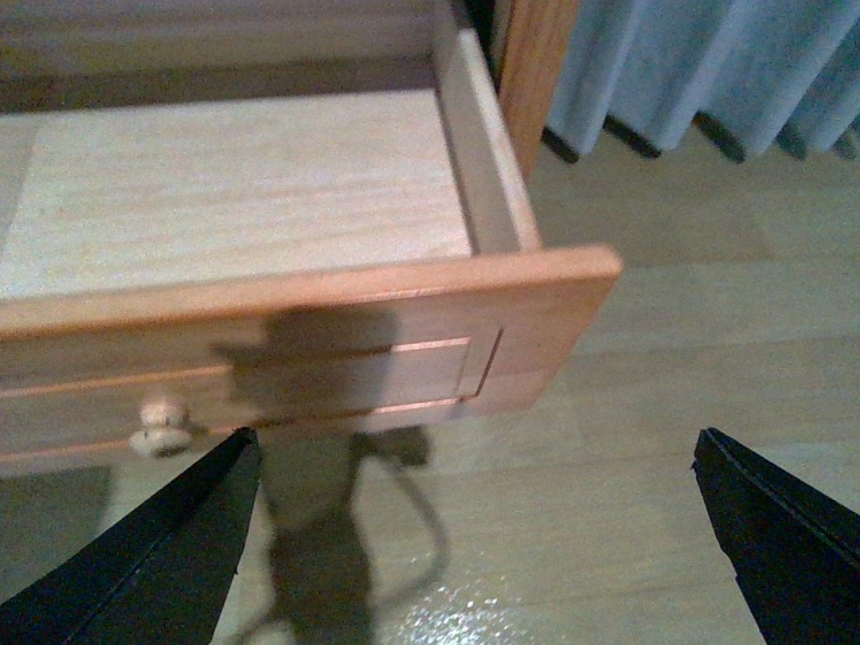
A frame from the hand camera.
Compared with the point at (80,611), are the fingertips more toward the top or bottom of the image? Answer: The fingertips are closer to the top edge than the point at (80,611).
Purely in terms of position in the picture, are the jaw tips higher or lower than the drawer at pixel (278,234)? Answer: The jaw tips are lower in the picture.
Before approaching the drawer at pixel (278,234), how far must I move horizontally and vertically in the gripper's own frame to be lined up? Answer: Move the gripper 4.0 inches to the left and 1.7 inches down.
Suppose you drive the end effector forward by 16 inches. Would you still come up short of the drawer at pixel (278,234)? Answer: No
